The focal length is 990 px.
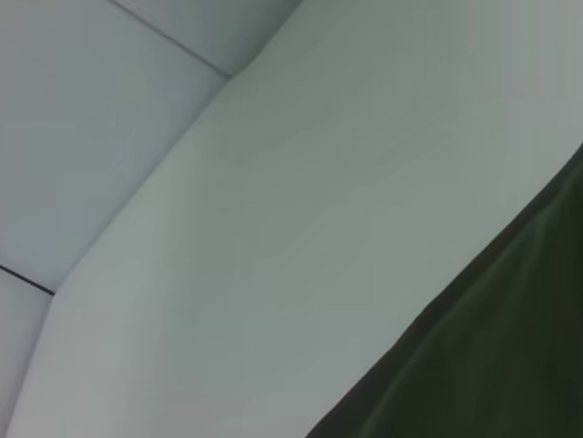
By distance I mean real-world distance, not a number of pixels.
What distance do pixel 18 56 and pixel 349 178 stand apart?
518 mm

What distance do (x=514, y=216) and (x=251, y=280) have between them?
0.28 metres

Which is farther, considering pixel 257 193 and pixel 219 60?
pixel 219 60

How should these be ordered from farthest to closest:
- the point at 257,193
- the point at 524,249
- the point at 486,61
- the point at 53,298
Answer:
the point at 53,298 > the point at 257,193 > the point at 486,61 > the point at 524,249

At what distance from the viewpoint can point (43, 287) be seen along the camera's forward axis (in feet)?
4.05

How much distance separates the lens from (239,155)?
34.89 inches

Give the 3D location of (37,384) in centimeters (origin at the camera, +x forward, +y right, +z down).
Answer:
(110.2, -27.9, 18.1)

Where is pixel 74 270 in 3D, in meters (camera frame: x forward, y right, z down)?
(1.204, -0.261, 0.062)

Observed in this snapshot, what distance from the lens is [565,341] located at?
1.249 ft

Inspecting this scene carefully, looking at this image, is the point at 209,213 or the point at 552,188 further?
the point at 209,213

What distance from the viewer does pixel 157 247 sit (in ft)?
3.15

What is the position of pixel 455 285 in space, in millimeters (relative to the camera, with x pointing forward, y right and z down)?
(471, 77, 31)

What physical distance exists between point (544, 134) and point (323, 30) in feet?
1.38

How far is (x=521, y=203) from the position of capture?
463 mm

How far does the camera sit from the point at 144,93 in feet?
3.46

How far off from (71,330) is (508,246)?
2.417 ft

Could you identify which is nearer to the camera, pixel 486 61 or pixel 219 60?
pixel 486 61

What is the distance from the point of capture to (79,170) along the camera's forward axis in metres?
1.12

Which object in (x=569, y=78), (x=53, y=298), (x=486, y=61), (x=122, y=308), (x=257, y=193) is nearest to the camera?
(x=569, y=78)

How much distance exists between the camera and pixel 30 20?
1.00m

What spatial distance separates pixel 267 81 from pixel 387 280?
1.428 ft

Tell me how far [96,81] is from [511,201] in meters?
0.67

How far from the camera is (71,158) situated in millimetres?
1111
